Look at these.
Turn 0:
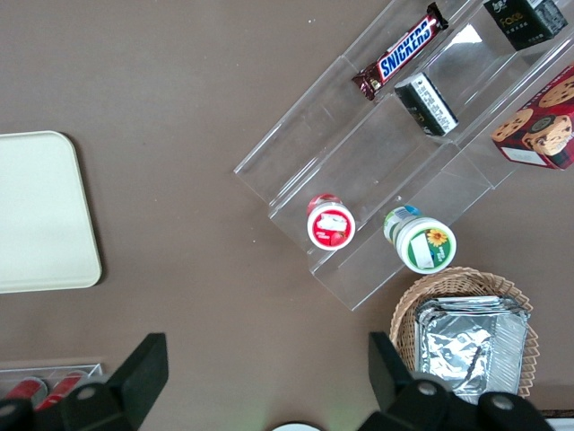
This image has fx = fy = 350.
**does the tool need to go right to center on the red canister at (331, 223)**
Yes

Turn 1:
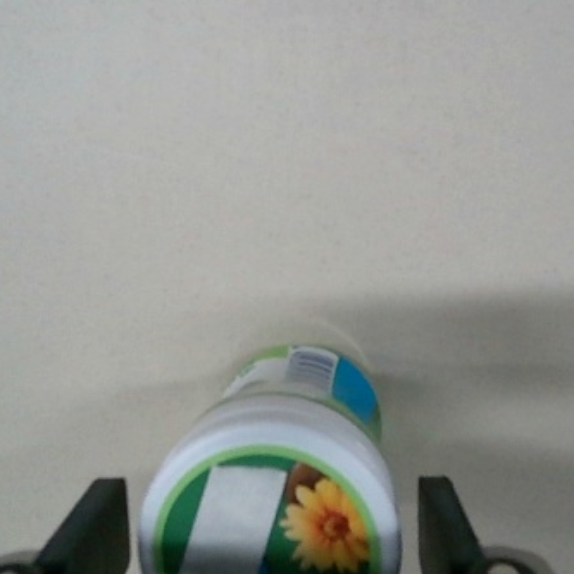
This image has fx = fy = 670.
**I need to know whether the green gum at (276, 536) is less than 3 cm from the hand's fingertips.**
Yes

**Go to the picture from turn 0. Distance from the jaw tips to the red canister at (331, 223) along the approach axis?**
24.4 cm

